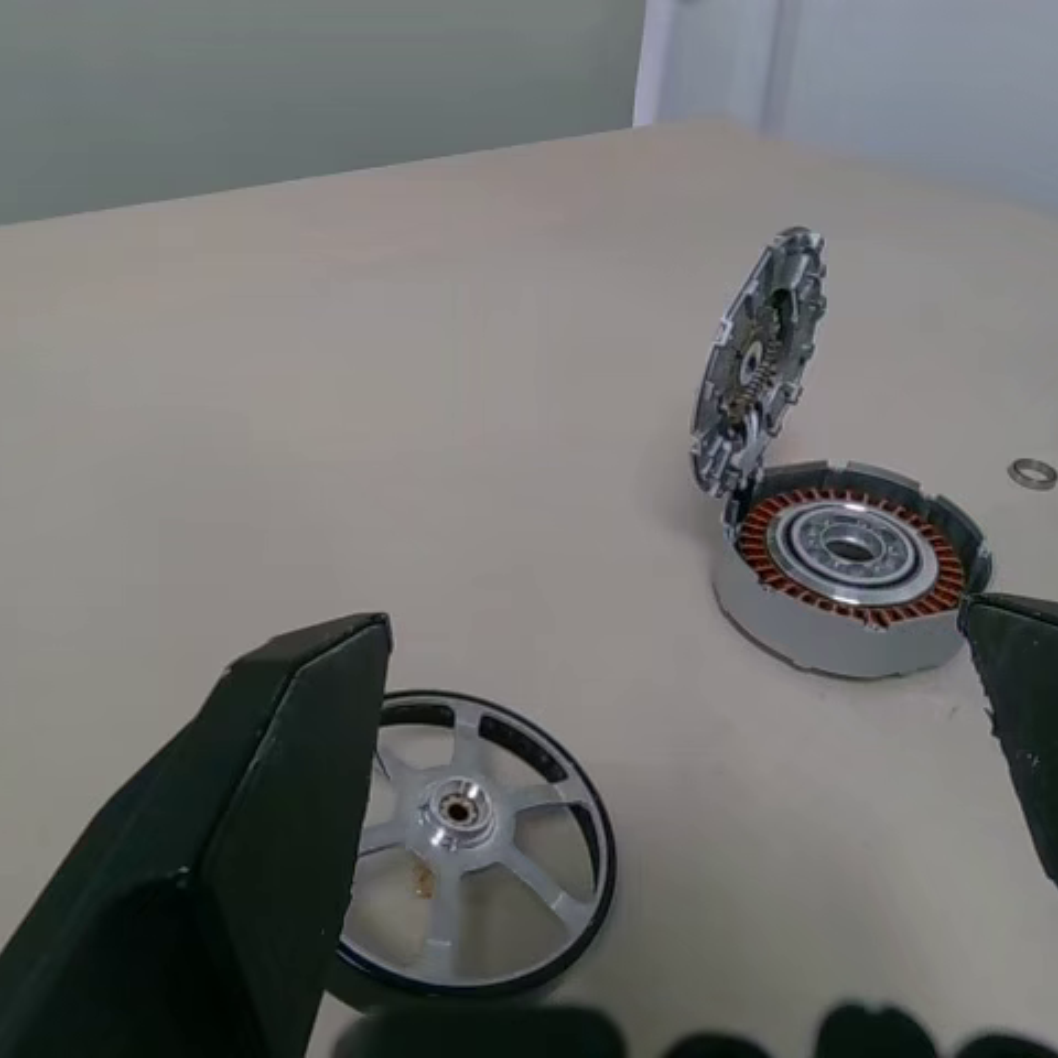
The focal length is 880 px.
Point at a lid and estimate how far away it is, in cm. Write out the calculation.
Position in the image: (765, 340)
Edges: (717, 494), (801, 227)
Span in pixels = √((801 − 717)² + (494 − 227)²) = 280 px
True span ≈ 8.4 cm
Distance from the camera = focal length × true span / span in pixels = 880 × 8.4 / 280 = 26.4 cm
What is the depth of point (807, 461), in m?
0.311
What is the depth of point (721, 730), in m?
0.237
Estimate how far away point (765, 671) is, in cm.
25.7
